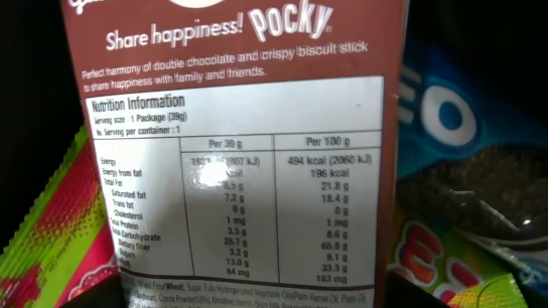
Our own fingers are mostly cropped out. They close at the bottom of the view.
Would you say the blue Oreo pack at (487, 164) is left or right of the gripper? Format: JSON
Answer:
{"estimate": "right"}
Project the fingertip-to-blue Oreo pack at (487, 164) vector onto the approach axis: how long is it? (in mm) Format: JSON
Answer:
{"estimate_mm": 13}
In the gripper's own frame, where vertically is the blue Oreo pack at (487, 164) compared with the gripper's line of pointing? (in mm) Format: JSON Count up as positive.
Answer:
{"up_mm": 37}
